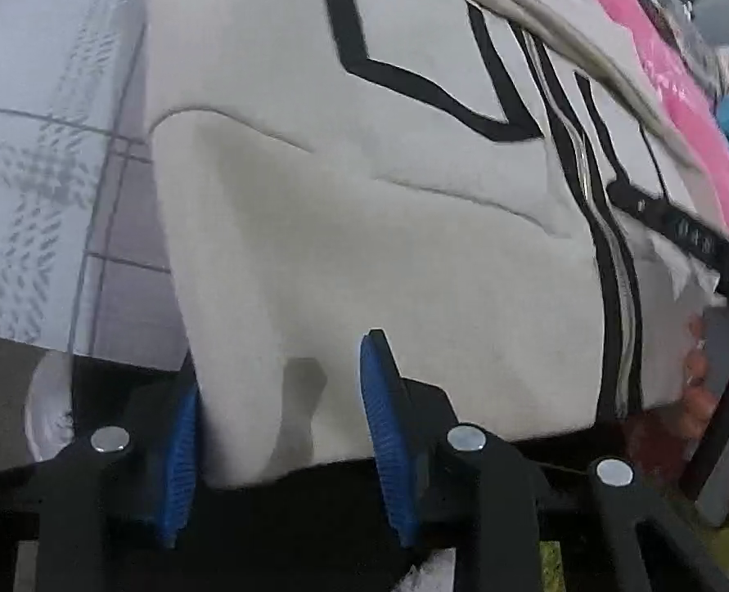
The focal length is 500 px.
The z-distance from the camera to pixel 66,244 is 0.105 m.
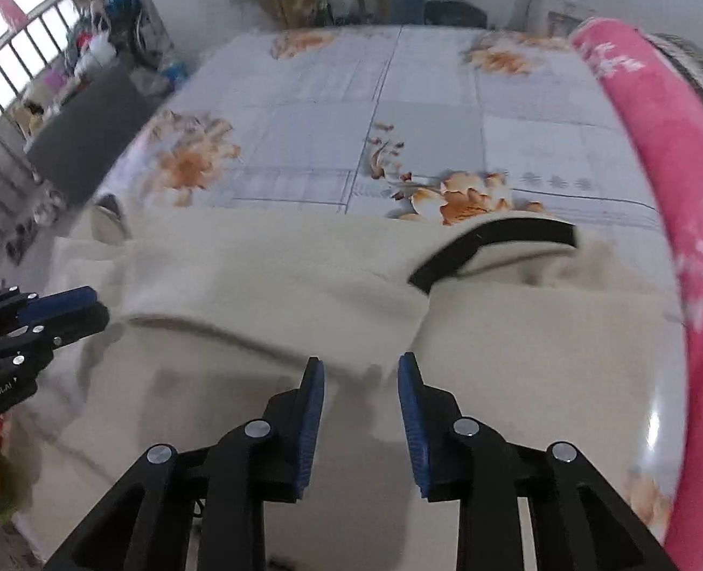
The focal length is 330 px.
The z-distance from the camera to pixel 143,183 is 0.292 m.
